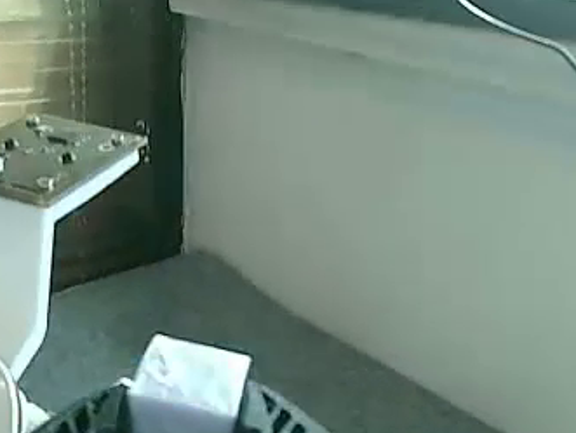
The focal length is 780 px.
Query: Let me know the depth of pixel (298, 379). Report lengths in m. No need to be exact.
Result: That's 0.61 m.
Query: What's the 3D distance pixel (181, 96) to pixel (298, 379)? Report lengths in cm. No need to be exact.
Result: They're about 33 cm apart.
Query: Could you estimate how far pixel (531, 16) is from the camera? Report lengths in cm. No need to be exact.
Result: 45 cm.
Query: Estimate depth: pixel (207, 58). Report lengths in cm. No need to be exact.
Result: Close to 75 cm.
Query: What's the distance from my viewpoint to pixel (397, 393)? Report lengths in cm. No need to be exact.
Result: It's roughly 61 cm from the lens.
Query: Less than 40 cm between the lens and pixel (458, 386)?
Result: nope
